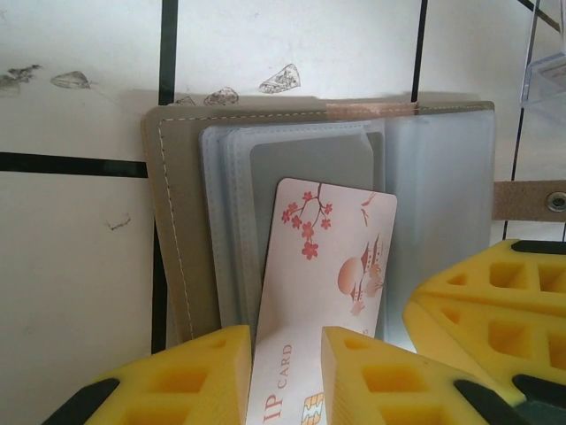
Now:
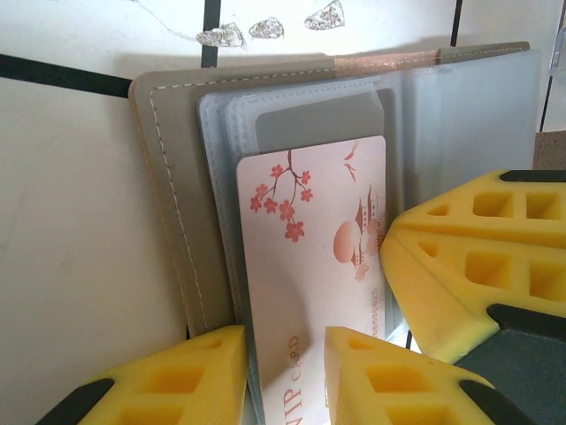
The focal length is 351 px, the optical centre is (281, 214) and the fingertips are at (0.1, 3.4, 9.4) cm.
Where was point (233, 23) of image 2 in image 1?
[187, 97]
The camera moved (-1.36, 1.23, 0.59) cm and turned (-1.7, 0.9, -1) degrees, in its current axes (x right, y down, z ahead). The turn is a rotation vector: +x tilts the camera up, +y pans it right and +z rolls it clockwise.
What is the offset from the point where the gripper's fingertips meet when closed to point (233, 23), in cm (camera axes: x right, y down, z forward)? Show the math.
In image 1: (187, 97)
Lens distortion: small
Corrected for the turn = (187, 97) rotated by (1.7, -0.9, 1) degrees = (182, 83)
Disparity in y = 83 - 23 = 60 px
Pixels from centre = 83 - 214 = -131 px
Depth = (focal length * move down - pixels from centre * move ahead) / disparity = (351 * 1.23 - (-131) * 0.59) / 60 = (431.73 - (-77.29)) / 60 = 509.02 / 60 = 8.5 cm
Right of the camera = (x - centre x) * depth / focal length = (233 - 281) * 8.5 / 351 = -1.2 cm
Down from the camera = (y - centre y) * depth / focal length = (23 - 214) * 8.5 / 351 = -4.6 cm
Offset = (right, down, depth) - fingertips = (-1.2, -4.6, 8.5) - (0.1, 3.4, 9.4) = (-1.3, -8.0, -0.9) cm
Between the fingers? no
